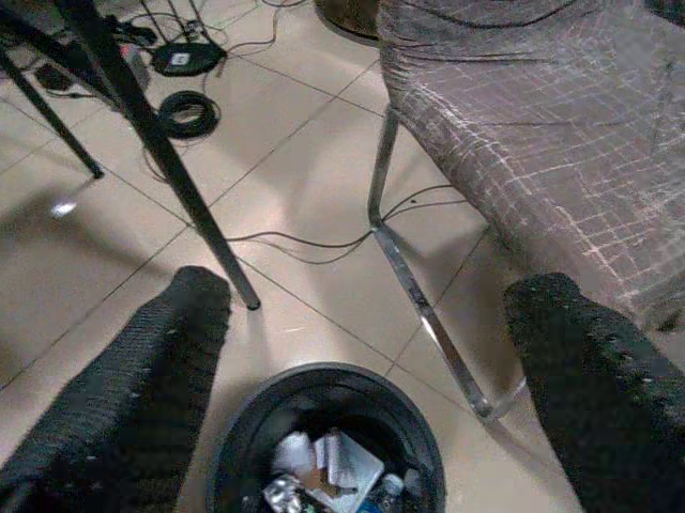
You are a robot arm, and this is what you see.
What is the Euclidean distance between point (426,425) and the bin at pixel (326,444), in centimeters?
21 cm
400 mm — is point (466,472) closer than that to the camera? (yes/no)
no
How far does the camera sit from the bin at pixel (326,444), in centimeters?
64 cm
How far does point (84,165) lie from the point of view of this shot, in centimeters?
107 cm
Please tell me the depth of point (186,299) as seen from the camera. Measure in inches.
3 in
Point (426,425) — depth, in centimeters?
48 cm
